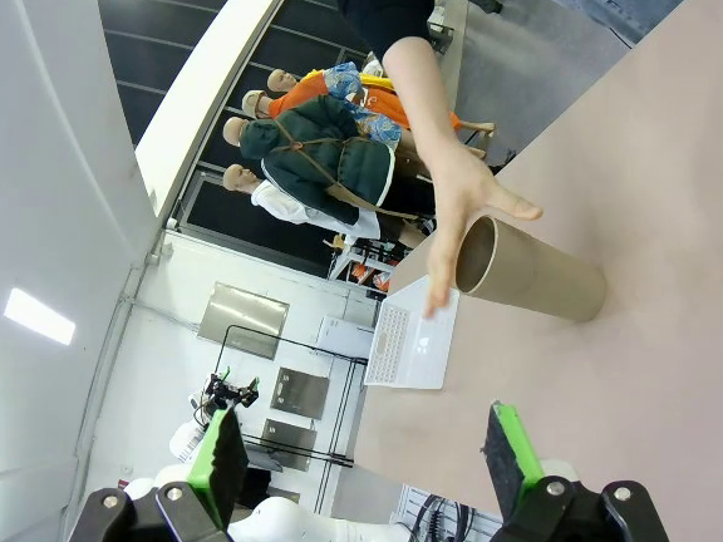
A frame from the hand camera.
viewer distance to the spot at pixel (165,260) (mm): 3969
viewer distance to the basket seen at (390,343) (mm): 1063
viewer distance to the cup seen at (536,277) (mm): 437
